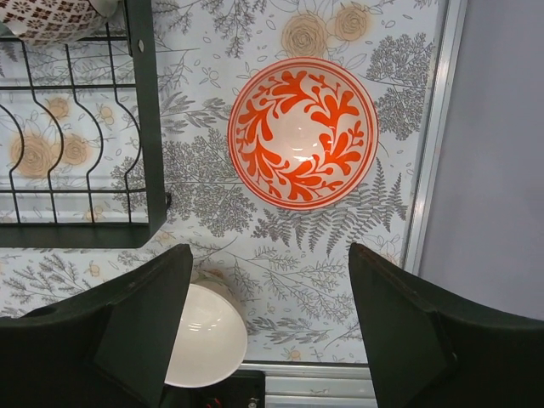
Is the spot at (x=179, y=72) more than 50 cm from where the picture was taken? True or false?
False.

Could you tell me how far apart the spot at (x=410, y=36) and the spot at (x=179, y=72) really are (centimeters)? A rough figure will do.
20 cm.

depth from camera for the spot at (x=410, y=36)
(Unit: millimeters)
284 mm.

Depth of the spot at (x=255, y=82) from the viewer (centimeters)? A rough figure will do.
24 cm.

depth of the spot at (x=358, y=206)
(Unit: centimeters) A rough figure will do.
33 cm.

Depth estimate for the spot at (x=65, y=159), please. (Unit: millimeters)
320 mm.

